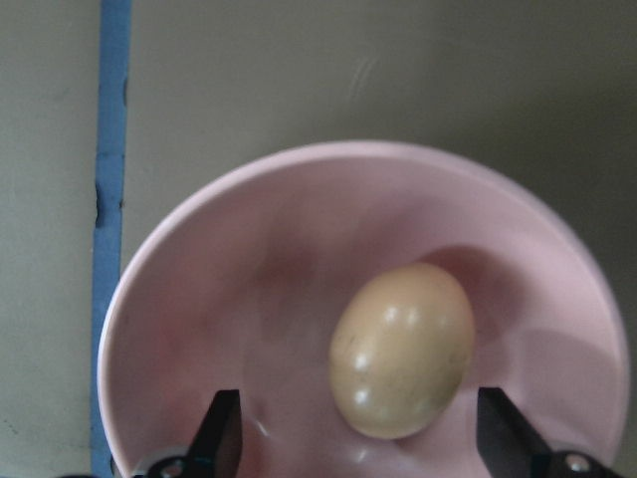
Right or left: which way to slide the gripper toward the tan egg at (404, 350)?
right
